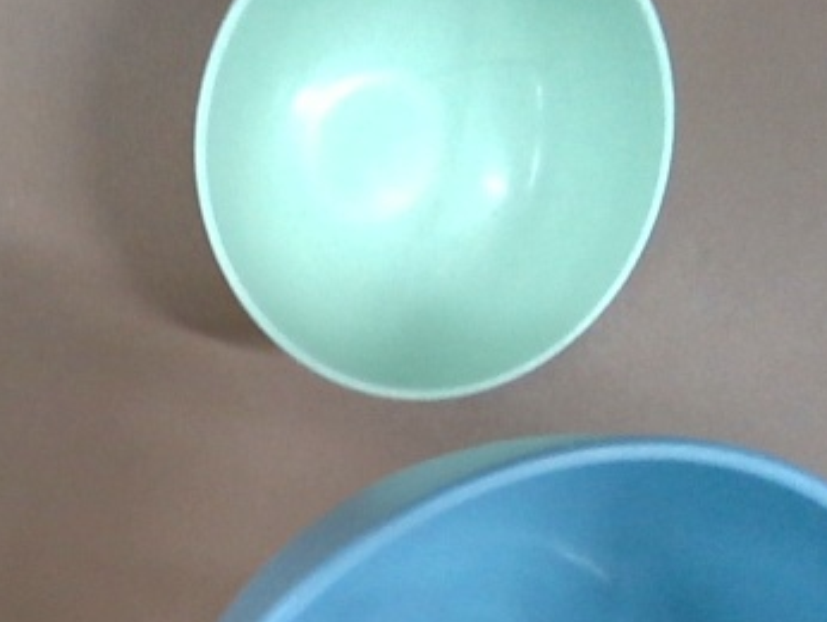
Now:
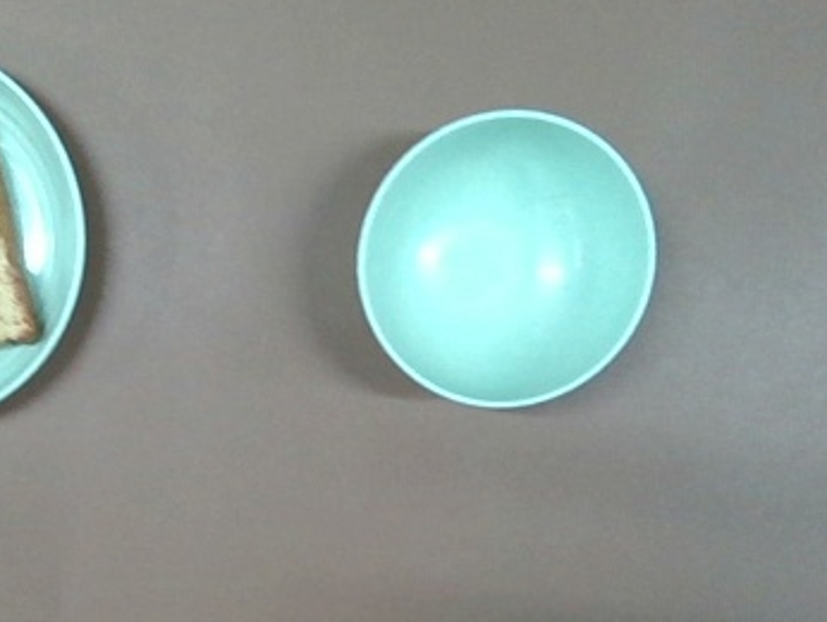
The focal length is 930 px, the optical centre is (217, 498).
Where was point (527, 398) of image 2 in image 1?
[418, 388]
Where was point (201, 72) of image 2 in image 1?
out of view
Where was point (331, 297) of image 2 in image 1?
[132, 153]
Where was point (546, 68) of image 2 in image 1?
out of view
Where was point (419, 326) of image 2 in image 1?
[273, 232]
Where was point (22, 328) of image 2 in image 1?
out of view
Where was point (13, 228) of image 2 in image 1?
out of view
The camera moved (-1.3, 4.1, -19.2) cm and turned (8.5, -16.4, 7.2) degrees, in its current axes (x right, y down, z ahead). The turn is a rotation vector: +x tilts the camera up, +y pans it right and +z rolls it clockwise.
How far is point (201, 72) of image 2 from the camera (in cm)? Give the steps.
Match in image 1: out of view, so can't triangulate
Depth ≈ 48.0 cm
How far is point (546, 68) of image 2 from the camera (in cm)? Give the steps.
Match in image 1: out of view, so can't triangulate
Depth ≈ 46.4 cm
